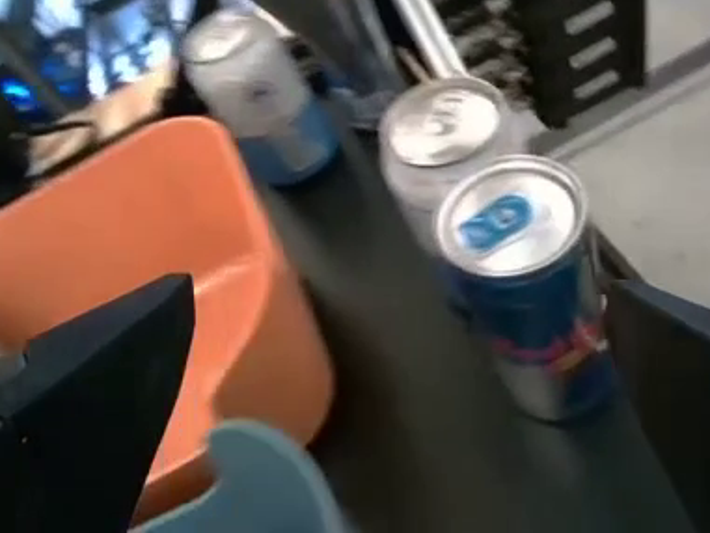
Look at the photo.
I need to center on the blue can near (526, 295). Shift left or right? right
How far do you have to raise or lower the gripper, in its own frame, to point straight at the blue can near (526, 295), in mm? down by 39 millimeters
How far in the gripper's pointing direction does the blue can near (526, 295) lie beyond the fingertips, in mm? approximately 78 millimeters
